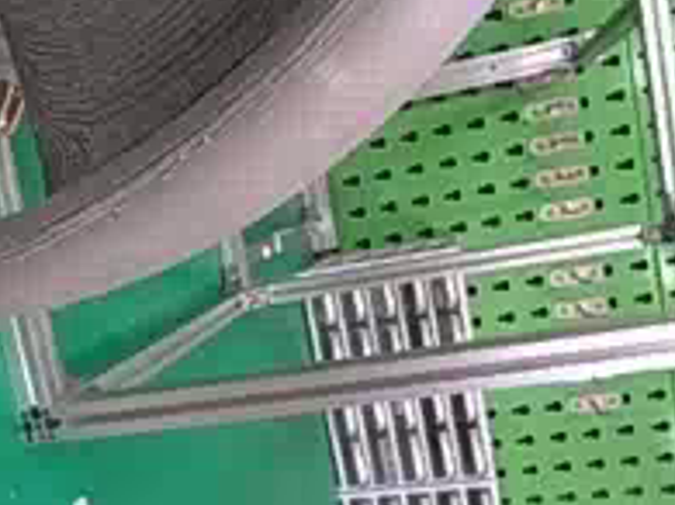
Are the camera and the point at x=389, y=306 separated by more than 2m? No.
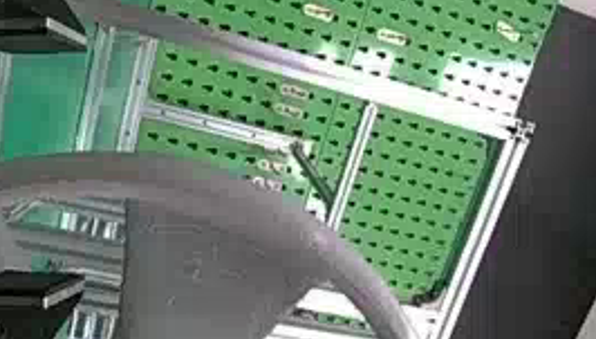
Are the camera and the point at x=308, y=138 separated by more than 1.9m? No.
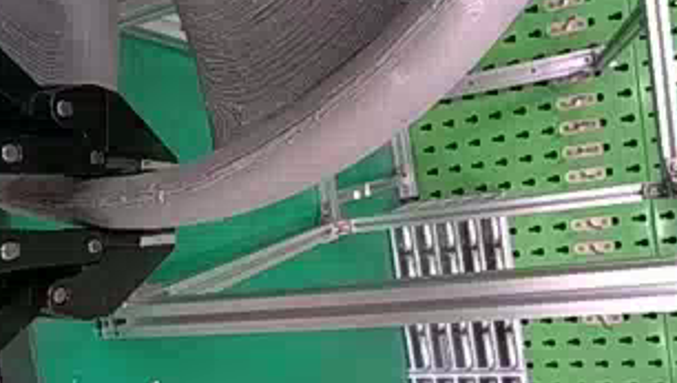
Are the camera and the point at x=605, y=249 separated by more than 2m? No.
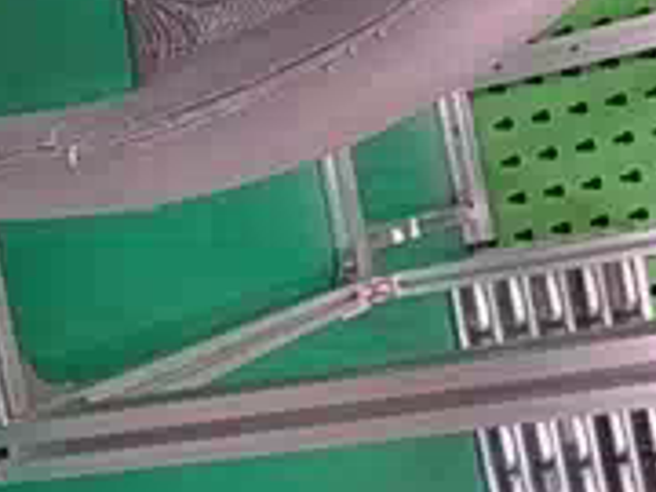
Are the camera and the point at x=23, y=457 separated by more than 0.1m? Yes.
